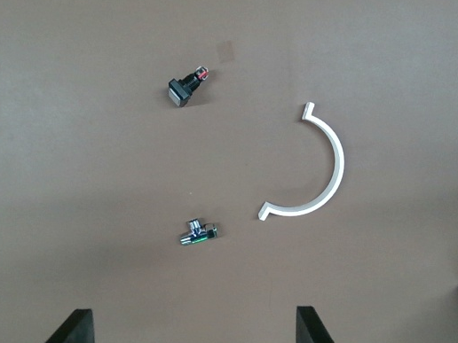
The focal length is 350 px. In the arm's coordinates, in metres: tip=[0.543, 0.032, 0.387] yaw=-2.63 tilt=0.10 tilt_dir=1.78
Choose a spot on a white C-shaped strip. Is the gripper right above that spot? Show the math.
White C-shaped strip: pixel (270, 208)
Spot straight below the gripper: (218, 180)
Gap right in the picture ~ 0.079 m
Gap up in the picture ~ -0.045 m
Picture right, in the arm's axes = (cos(yaw), sin(yaw)) = (cos(-2.63), sin(-2.63)) = (-0.872, -0.490)
Picture up, in the arm's axes = (-sin(yaw), cos(yaw)) = (0.490, -0.872)
Move = gap right * picture right + gap up * picture up = 0.079 * (-0.872, -0.490) + (-0.045) * (0.490, -0.872) = (-0.091, 0.001) m
Goal = tip + move = (0.543, 0.032) + (-0.091, 0.001) = (0.452, 0.033) m
Length of the move = sqrt((-0.091)**2 + 0.001**2) = 0.091 m
Lined up (within 0.02 m)? 0.091 >= 0.02, so no
